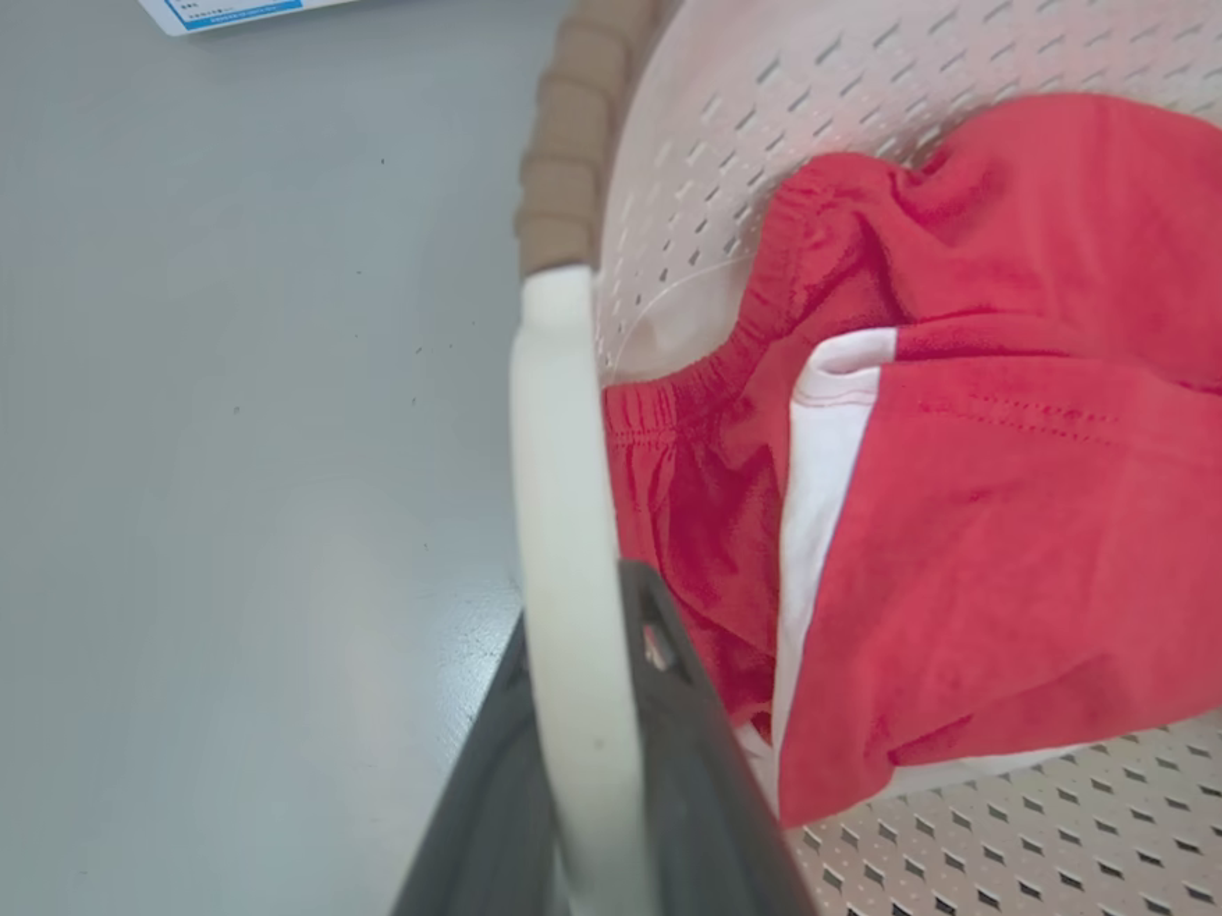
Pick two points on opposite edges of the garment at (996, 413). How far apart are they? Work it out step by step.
Real span ≈ 15.2 cm
Edge pixels: (940, 147), (1066, 742)
Span in the image = sqrt((1066 - 940)^2 + (742 - 147)^2) = 608 px
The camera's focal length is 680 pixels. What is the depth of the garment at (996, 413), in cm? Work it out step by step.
Distance from the camera = focal length * real span / span in the image = 680 * 15.2 / 608 = 17.0 cm
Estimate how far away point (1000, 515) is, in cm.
15.1
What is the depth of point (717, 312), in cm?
20.5
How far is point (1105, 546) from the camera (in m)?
0.144
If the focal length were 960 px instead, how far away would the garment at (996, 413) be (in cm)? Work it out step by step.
Distance from the camera = focal length * real span / span in the image = 960 * 15.2 / 608 = 24.0 cm
